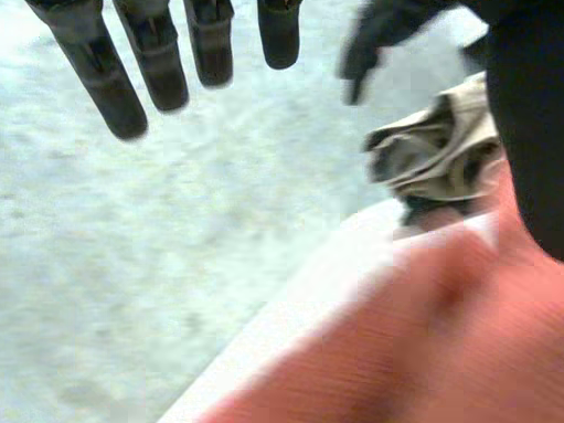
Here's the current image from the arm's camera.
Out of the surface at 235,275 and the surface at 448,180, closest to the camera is the surface at 448,180.
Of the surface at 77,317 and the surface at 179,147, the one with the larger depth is the surface at 179,147.
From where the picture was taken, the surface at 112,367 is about 608 mm away.
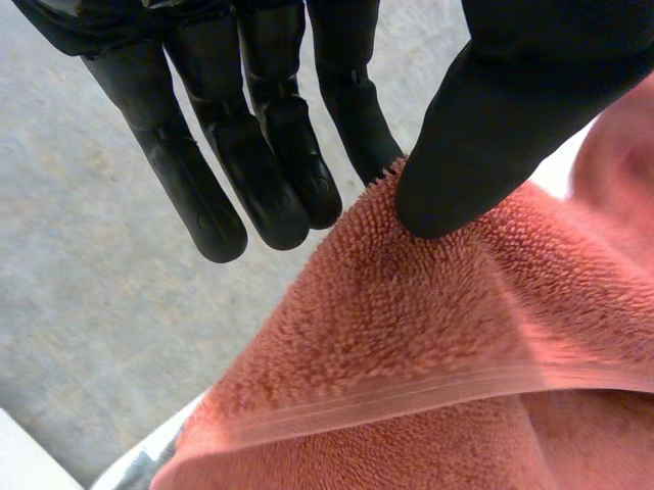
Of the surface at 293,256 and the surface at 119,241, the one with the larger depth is the surface at 293,256.
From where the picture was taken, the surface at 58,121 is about 601 mm away.
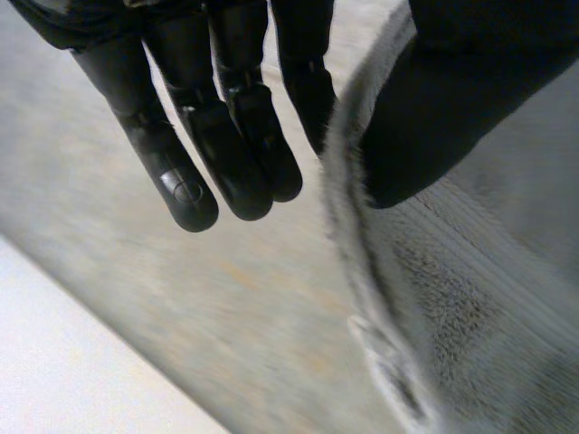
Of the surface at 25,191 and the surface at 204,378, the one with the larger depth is the surface at 25,191.
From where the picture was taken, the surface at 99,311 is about 679 mm away.
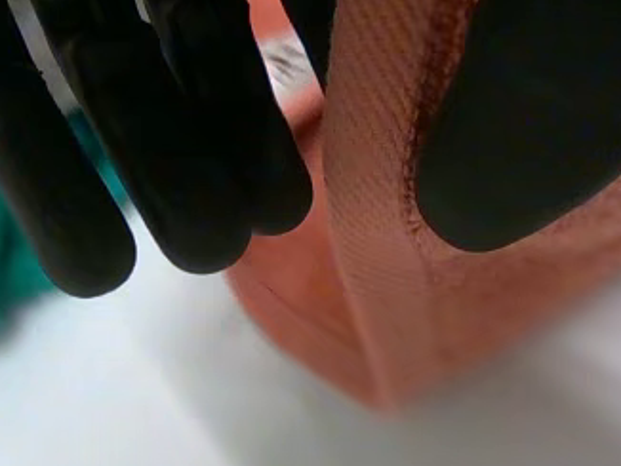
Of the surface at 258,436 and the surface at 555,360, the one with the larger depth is the surface at 258,436.
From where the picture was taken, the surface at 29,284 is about 313 mm away.
